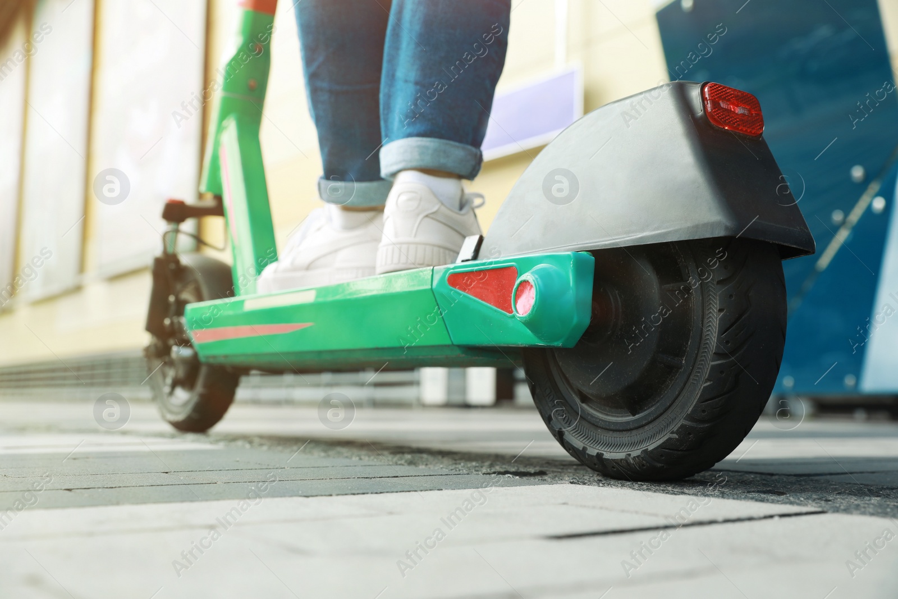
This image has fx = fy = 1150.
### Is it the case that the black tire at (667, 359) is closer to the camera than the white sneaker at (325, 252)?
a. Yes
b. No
a.

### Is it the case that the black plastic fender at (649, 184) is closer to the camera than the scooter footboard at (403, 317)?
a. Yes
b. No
a.

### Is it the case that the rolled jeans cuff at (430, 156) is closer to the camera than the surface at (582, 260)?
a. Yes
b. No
b.

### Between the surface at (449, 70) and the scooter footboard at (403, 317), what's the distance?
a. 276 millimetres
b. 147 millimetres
a.

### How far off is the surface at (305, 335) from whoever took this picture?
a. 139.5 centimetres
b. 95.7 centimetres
a.

